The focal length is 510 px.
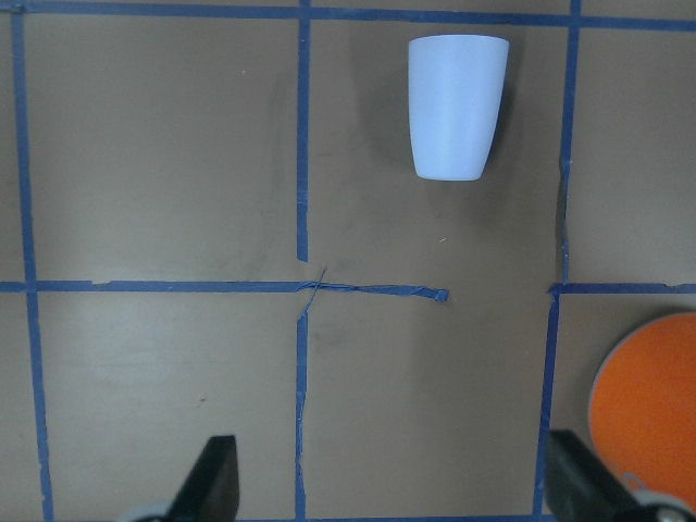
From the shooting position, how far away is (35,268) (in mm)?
452

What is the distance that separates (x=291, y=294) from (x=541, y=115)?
276 millimetres

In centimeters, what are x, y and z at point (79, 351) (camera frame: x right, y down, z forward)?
(-24.9, 8.2, 46.5)

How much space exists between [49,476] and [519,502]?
1.506ft

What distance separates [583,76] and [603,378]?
27.6 centimetres

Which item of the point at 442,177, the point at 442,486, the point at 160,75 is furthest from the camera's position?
the point at 442,486

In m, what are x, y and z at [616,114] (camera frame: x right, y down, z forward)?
(0.239, -0.133, 0.452)

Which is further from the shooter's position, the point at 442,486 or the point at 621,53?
the point at 442,486

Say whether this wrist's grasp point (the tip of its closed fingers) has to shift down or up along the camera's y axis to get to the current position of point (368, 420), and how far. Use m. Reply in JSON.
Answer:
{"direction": "down", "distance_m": 0.093}

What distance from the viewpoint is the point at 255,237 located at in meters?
0.46

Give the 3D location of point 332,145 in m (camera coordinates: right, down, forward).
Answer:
(-0.015, -0.104, 0.447)

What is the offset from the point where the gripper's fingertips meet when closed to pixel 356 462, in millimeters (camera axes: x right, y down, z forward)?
(-6, 137, 330)

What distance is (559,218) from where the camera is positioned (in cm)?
46.4

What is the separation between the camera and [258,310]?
1.528ft

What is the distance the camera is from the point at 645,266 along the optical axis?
474 millimetres

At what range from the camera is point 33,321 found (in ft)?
1.51

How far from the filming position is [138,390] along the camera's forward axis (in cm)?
47.2

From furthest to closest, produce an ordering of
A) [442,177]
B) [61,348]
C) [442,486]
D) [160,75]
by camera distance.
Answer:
[442,486] > [61,348] > [160,75] > [442,177]

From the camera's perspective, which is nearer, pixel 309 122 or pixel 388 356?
pixel 309 122

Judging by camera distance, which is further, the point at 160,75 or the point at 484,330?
the point at 484,330

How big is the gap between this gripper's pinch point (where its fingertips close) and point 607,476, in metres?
0.07

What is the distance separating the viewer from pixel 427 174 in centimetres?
40.8

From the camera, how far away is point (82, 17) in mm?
423

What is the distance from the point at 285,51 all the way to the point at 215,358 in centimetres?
28.2

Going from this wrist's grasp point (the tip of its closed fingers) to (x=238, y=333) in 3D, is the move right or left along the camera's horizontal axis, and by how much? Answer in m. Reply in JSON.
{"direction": "left", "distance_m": 0.115}

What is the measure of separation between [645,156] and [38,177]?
0.54 meters

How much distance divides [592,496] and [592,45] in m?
0.44
